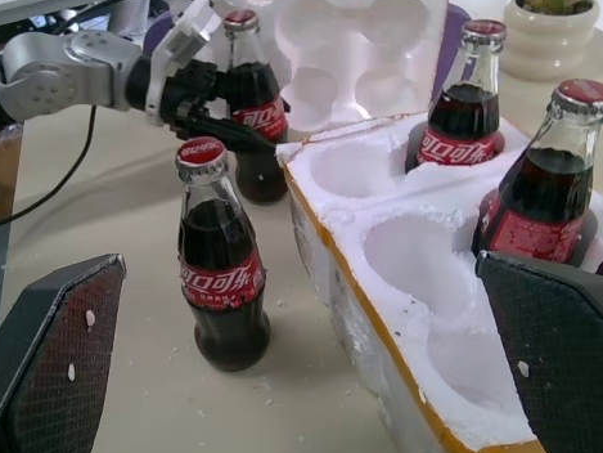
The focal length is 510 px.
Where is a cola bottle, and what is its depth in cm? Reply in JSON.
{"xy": [223, 272], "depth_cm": 30.1}
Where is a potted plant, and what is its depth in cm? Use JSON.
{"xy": [550, 18], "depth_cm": 56.4}
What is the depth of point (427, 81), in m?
0.490
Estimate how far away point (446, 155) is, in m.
0.354
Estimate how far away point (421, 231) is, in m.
0.329
